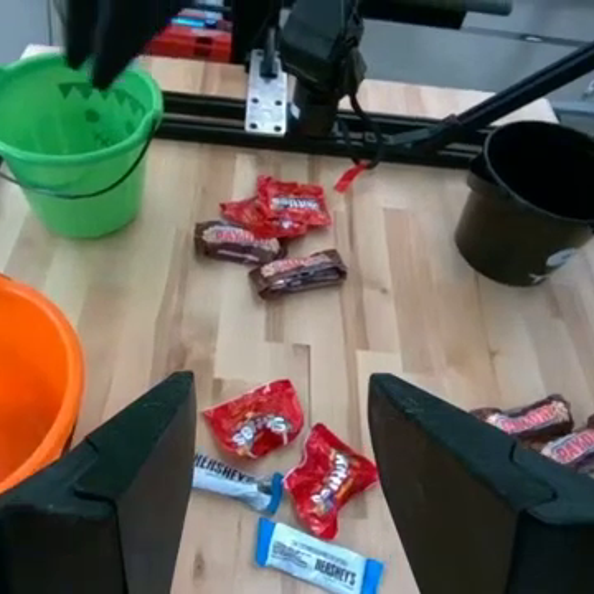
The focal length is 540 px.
Q1. sideways + vertical offset from gripper axis to the red packet near column 332, row 476
In cm, please.
A1. Approximately 6.4 centimetres to the right and 21.3 centimetres down.

Q2. How far forward is the red packet near column 332, row 476, measured from the fingertips along where the gripper points? In cm, please.
A2. 24.8 centimetres from the fingertips.

Q3. Measure how far the dark brown candy bar near column 291, row 274 is from the gripper's fingertips. In cm, please.
A3. Around 42.3 centimetres, I'd say.

